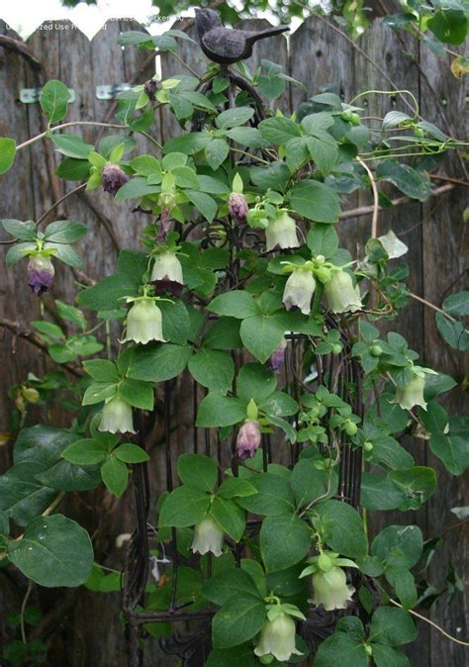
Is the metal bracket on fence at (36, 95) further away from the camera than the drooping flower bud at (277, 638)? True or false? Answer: true
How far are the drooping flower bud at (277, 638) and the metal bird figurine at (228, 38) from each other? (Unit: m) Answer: 0.71
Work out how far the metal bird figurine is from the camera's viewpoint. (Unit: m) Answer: 1.42
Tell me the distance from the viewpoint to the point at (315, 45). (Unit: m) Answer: 1.93
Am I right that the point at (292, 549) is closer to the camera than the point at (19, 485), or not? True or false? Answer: true
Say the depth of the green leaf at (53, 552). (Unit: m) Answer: 1.48
